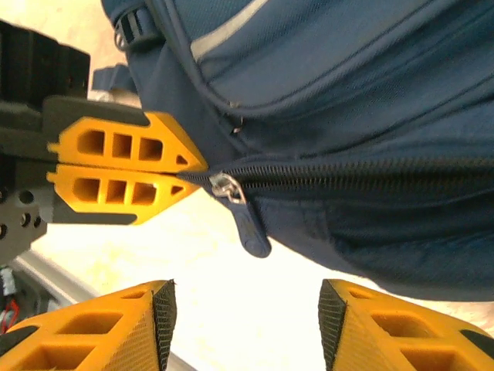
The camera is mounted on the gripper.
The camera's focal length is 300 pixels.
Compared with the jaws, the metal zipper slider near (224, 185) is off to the left.
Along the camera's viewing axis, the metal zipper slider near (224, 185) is 0.131m out.
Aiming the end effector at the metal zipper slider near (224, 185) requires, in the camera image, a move up.
